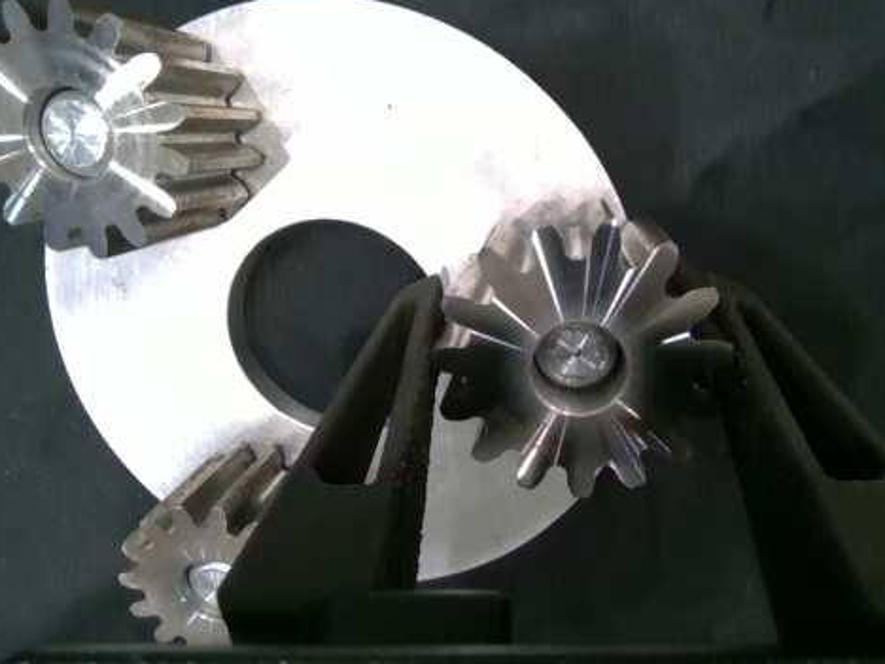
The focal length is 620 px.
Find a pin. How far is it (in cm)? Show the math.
Position in the image: (575, 358)
Edges: (536, 356), (617, 356)
Apparent size = 617 − 536 = 81 px
Actual size ≈ 1.3 cm
Distance = focal length × actual size / apparent size = 620 × 1.3 / 81 = 10.0 cm
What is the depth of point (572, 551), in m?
0.157
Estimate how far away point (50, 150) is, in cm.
10.3
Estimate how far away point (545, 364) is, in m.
0.100
